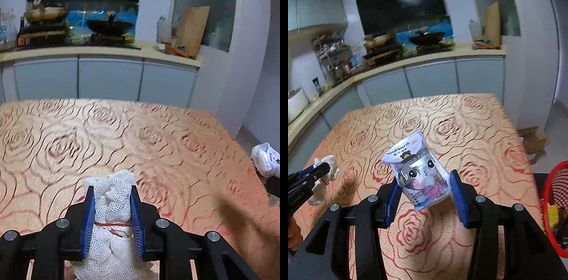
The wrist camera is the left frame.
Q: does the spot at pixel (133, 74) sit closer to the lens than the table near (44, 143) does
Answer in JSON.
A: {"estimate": false}
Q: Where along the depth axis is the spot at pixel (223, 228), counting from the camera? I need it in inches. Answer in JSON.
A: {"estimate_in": 7.9}
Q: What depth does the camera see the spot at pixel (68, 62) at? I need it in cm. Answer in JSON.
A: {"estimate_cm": 77.5}
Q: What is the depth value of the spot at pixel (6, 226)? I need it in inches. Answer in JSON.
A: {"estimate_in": 5.4}
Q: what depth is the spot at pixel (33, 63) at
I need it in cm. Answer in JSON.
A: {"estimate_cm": 70.3}
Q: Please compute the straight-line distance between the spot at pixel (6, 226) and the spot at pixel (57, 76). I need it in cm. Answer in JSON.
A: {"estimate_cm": 84.8}
